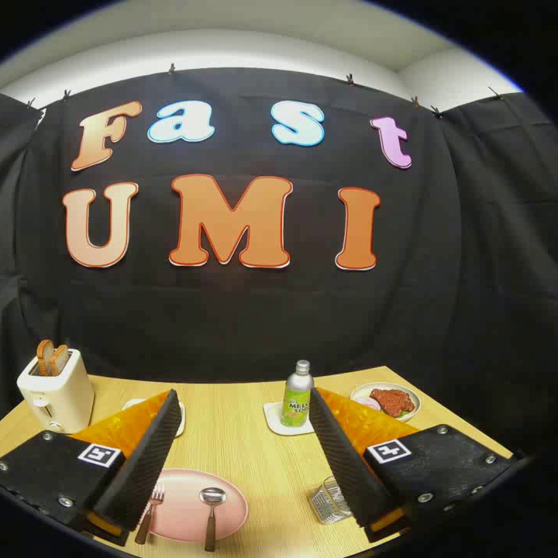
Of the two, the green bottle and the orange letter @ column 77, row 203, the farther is the orange letter.
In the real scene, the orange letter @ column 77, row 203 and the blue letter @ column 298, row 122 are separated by thirty-one inches, point to point.
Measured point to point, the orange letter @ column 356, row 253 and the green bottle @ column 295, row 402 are twenty-one inches apart.
